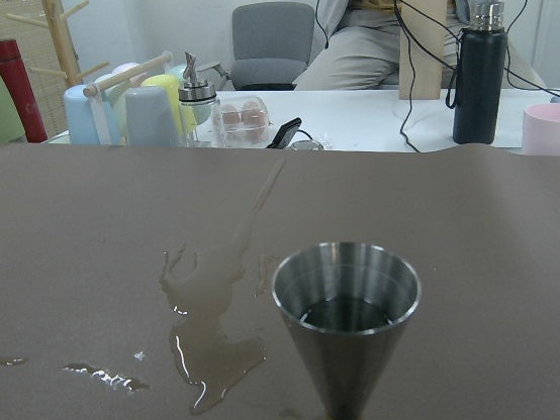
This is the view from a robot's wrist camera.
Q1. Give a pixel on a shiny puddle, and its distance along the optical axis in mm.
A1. x=205, y=349, 291 mm

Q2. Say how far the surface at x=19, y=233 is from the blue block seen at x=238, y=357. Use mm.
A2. The camera can't see the blue block from here.

